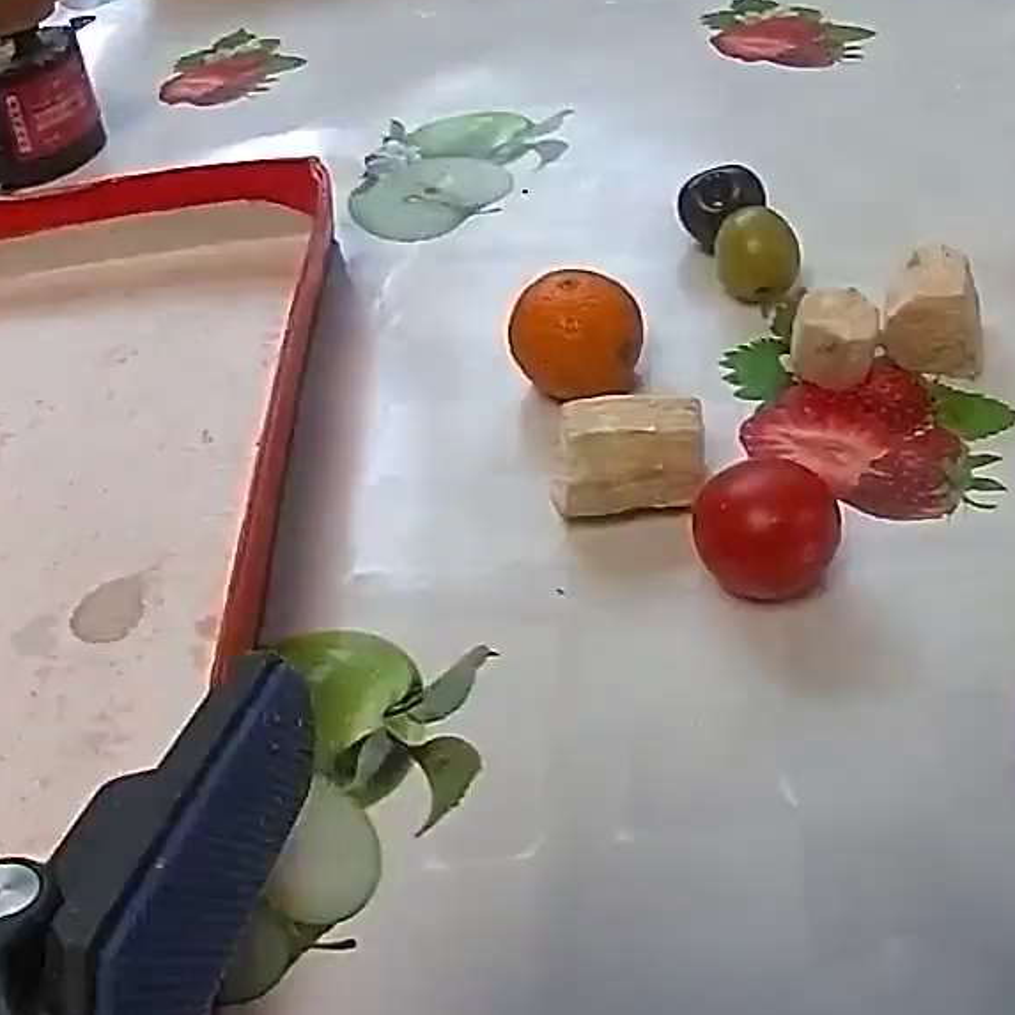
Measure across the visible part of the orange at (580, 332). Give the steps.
True size ≈ 3.5 cm
Opposite edges: (508, 344), (641, 323)
Apparent size = √((641 - 508)² + (344 - 323)²) = 135 px
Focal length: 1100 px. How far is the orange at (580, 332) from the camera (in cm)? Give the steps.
Depth = focal length × true size / apparent size = 1100 × 3.5 / 135 = 28.5 cm
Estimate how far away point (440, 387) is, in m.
0.304
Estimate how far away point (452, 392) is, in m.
0.302
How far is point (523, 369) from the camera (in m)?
0.291
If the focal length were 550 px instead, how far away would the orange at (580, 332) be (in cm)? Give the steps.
Depth = focal length × true size / apparent size = 550 × 3.5 / 135 = 14.3 cm
